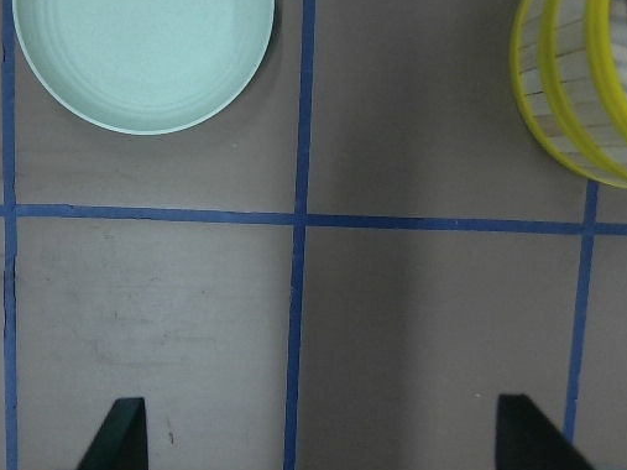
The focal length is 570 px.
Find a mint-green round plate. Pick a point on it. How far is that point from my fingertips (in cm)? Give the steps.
Where the fingertips would meet: at (317, 409), depth ~ 16.0 cm
Mint-green round plate: at (144, 3), depth ~ 45.6 cm
Forward = object depth - fingertip depth = 45.6 - 16.0 = 29.6 cm
Right of the fingertips ~ -11.6 cm
Down from the fingertips ~ -21.6 cm
Distance = sqrt(forward**2 + right**2 + down**2) = sqrt(29.6**2 + (-11.6)**2 + (-21.6)**2) = 38.4 cm
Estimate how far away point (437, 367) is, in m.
0.488
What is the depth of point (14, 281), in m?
0.481
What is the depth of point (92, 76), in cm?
46.0
